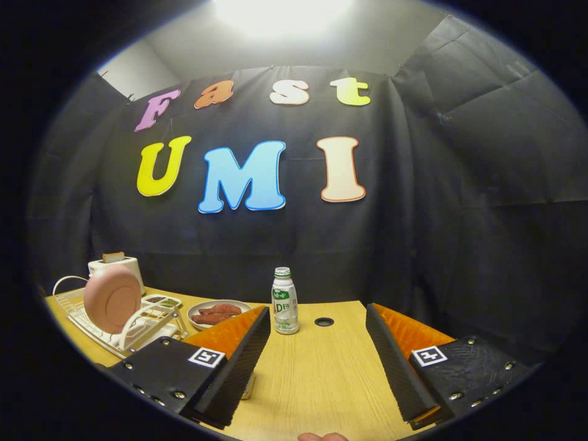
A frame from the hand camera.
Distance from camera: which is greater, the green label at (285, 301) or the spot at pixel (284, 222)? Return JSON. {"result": "spot at pixel (284, 222)"}
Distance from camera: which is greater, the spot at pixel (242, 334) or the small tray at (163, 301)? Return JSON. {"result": "small tray at (163, 301)"}
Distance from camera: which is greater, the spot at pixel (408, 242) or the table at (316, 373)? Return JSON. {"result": "spot at pixel (408, 242)"}
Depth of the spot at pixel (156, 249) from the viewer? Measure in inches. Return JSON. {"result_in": 28.0}
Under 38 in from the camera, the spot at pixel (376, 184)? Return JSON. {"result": true}
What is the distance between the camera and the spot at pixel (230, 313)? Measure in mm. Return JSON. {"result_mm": 519}
